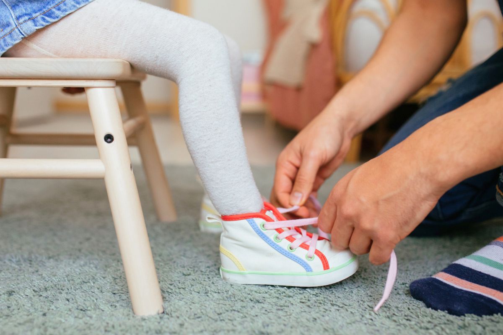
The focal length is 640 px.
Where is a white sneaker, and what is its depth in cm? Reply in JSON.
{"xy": [278, 251], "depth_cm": 74.6}
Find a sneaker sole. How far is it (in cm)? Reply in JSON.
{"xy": [292, 276], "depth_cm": 74.6}
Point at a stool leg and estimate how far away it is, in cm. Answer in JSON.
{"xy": [123, 202], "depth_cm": 69.0}
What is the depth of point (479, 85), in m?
0.930
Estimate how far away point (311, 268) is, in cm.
74.0
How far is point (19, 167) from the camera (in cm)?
69.9
